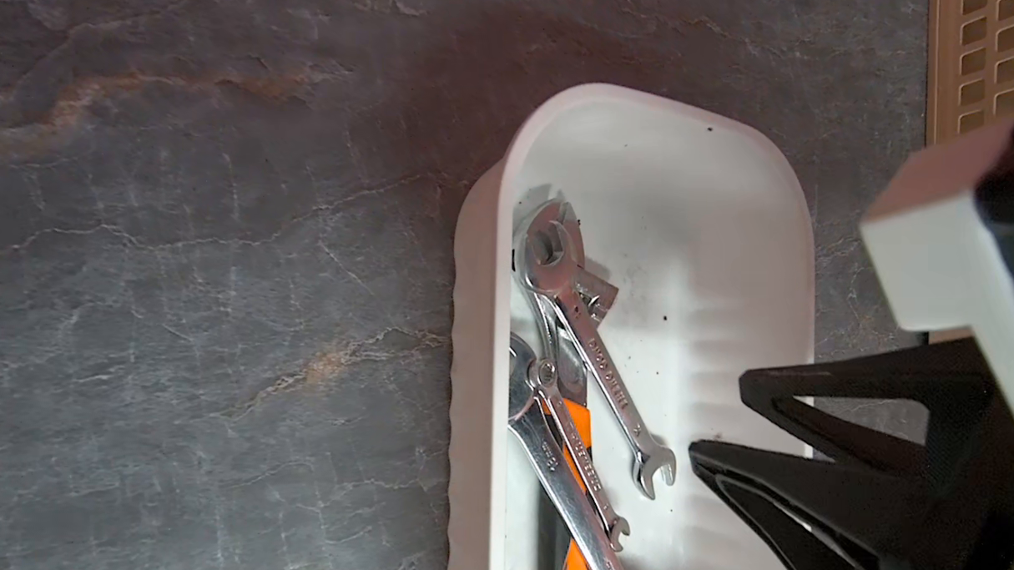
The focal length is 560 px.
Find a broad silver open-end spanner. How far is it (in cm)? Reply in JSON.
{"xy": [547, 255], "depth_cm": 24.6}
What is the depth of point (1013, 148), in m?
0.102
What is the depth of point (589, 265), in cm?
27.7
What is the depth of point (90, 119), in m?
0.184
